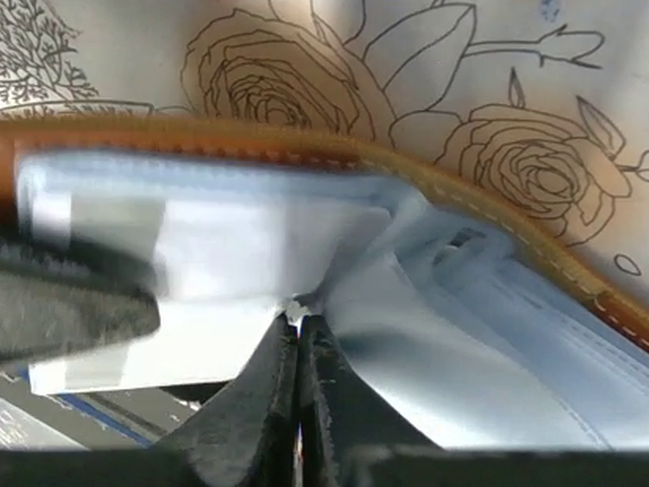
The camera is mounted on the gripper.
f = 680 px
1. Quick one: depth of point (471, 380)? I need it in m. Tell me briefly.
From the viewpoint of this photo, point (471, 380) is 0.123m away.
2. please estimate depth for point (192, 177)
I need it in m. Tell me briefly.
The range from the camera to point (192, 177) is 0.092m.
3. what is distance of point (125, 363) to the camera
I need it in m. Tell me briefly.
The estimated depth of point (125, 363) from the camera is 0.133m.
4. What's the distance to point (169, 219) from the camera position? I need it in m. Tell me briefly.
Judging by eye, point (169, 219) is 0.097m from the camera.
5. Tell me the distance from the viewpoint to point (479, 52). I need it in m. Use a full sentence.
From where the picture was taken, point (479, 52) is about 0.090m away.
